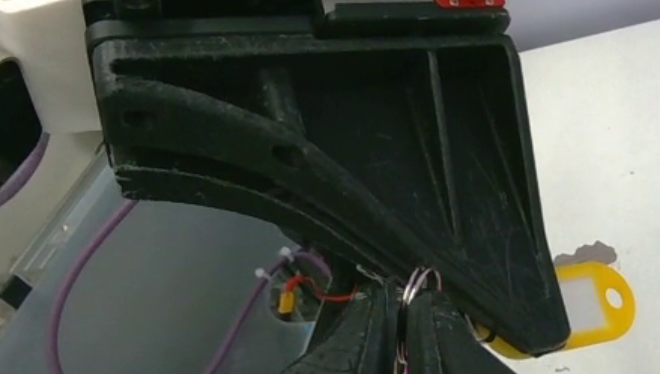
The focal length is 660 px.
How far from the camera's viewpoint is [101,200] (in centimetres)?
87.5

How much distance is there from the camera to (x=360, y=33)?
155 millimetres

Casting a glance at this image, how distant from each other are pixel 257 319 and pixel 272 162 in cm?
41.4

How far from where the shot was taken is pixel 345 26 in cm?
15.2

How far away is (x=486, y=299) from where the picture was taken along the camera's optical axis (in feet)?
0.49

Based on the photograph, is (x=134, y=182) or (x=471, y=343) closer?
(x=471, y=343)

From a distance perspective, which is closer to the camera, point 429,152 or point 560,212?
point 429,152

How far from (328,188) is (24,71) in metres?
0.08

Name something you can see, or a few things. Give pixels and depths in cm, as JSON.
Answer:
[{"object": "yellow key tag", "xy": [579, 305], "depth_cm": 16.4}]

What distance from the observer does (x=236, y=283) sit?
0.60 m

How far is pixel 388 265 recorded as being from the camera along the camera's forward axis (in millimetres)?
162

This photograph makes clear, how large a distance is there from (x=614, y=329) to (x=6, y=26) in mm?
164

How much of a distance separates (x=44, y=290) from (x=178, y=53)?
2.313 ft

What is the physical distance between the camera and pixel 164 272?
67.4cm

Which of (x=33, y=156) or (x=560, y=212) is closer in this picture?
(x=33, y=156)

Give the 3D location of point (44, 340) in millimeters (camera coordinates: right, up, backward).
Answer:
(-287, -157, -694)

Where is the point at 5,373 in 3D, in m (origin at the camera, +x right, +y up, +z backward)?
(-0.321, -0.187, -0.685)

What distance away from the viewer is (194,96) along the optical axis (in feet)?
0.46
